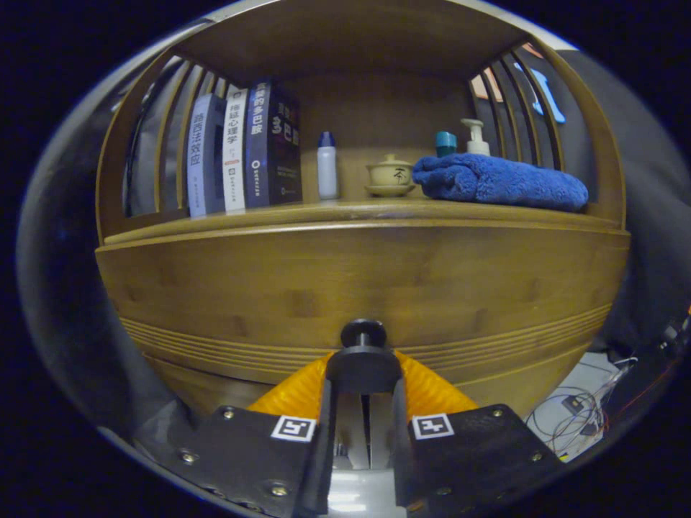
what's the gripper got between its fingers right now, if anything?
looks like a dark round knob
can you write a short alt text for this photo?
a gripper with orange fingers in front of a wooden cabinet with books, bottles and a blue towel on its shelf.
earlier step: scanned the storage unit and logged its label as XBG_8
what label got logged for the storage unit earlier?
XBG_8
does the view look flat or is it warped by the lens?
warped, like a fisheye lens
For the log: distance between the pump bottle @ (475, 138) and the teal-capped container @ (445, 142)? A rough figure will do.
I'd say 7 centimeters.
